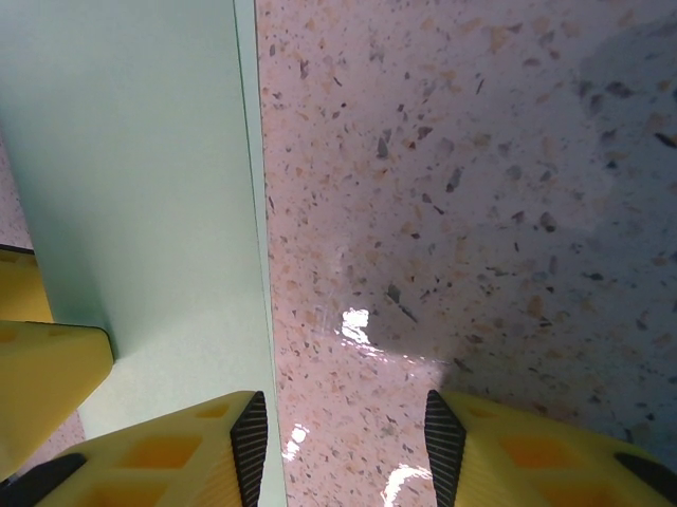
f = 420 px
[request] Estimate the true distance between the paper seen at <126, 158> and the spot at pixel <644, 333>. Report lengths in inches. Answer in a sentence.
[reply] I'd say 5.3 in.
[request] Estimate the true distance between the spot at pixel <629, 446> and the spot at pixel <224, 350>. Report lengths in inches. Answer in a sentence.
[reply] I'd say 4.3 in.
[request] Estimate the true distance between the spot at pixel <502, 274> and the spot at pixel <620, 354>. Report lengths in inches. Answer in a sentence.
[reply] I'd say 0.9 in.
[request] Estimate the true distance between the spot at pixel <468, 258> and the spot at pixel <129, 187>. Report lengths in inches. Answer in a sentence.
[reply] I'd say 4.1 in.
[request] Now determine: the spot at pixel <224, 350> or the spot at pixel <468, 258>, which is farther from the camera? Answer in a sentence.
[reply] The spot at pixel <224, 350> lies farther out.
